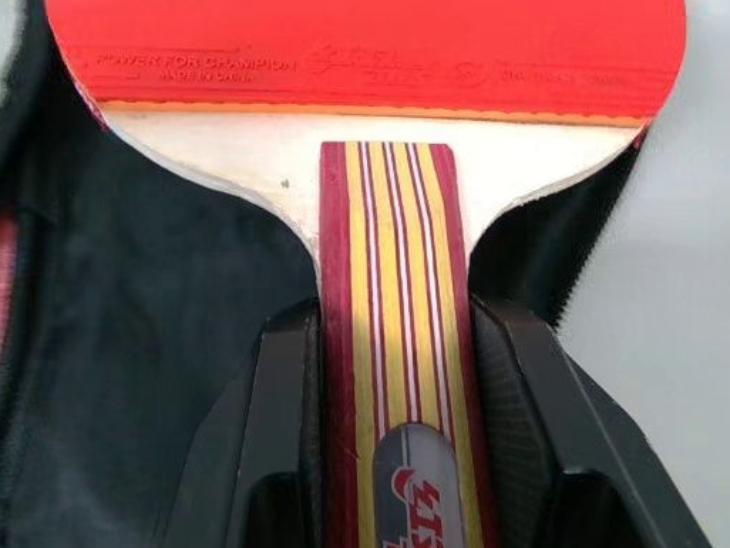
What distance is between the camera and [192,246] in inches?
5.77

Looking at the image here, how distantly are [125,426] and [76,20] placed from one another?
9.2 centimetres

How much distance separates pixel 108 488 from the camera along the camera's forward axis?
0.427 ft

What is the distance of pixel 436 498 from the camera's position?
0.245ft

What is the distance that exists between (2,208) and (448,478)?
0.135 meters

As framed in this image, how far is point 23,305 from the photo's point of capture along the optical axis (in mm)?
139

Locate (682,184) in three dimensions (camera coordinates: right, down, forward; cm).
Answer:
(8.1, -2.3, 14.6)

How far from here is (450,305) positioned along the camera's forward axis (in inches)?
3.47

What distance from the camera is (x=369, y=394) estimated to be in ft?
0.262

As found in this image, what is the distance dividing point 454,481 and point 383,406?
14 millimetres

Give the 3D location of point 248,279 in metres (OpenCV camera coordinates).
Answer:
(-0.030, 0.001, 0.142)

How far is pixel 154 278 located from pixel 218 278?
18 millimetres

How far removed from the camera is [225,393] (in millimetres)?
69

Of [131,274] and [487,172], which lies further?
[131,274]

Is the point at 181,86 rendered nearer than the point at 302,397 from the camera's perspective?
No

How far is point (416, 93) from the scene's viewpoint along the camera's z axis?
0.113 m
